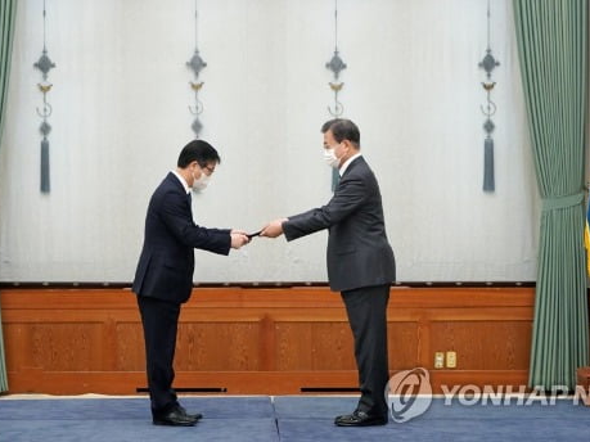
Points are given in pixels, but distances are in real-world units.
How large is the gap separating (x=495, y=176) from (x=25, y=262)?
9.89 ft

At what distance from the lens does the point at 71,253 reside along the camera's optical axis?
303 inches

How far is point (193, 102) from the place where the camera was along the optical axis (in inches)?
304

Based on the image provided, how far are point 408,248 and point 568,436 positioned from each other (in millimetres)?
2192

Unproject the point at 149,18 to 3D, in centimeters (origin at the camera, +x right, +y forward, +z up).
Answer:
(-91, 771, 127)

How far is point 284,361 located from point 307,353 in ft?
0.50

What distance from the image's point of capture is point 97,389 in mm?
7615

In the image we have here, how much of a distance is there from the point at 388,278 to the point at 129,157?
7.79ft

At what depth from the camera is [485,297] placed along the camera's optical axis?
7.70 metres

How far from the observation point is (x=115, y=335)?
301 inches

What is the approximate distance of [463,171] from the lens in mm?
7787

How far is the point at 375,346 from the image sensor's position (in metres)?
5.98

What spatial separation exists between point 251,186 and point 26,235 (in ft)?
4.75

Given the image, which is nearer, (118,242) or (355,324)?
(355,324)

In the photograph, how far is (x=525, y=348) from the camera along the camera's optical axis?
7.71 m

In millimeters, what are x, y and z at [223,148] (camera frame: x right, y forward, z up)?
(-455, 7748, 459)

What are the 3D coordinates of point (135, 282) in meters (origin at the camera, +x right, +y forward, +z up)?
(-0.78, 5.99, -0.30)

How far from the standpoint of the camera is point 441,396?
7.46 meters

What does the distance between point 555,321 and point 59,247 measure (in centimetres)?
312

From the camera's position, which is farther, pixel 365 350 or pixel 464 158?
pixel 464 158

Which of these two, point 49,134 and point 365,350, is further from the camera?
point 49,134
